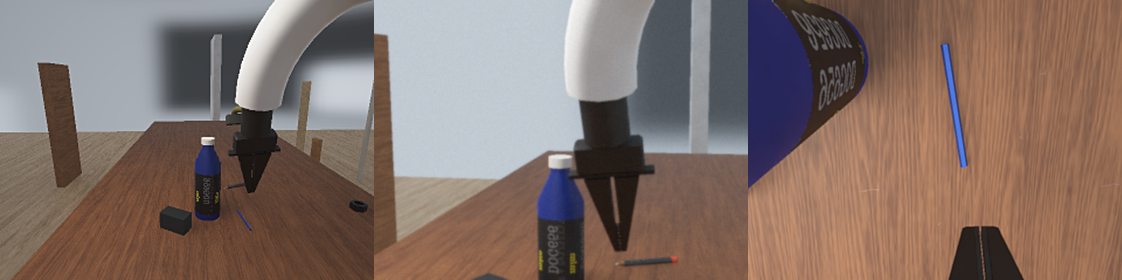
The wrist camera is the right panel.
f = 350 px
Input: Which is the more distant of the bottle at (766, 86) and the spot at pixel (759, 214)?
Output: the spot at pixel (759, 214)
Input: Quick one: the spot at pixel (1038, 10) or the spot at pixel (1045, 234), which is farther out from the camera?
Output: the spot at pixel (1045, 234)
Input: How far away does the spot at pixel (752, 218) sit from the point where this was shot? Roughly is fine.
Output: 24cm
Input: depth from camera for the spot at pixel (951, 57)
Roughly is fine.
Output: 21cm
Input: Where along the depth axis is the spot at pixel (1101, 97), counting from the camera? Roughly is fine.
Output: 23cm
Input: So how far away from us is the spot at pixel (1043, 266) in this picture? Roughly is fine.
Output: 26cm
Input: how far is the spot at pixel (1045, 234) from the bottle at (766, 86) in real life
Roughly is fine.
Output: 22cm
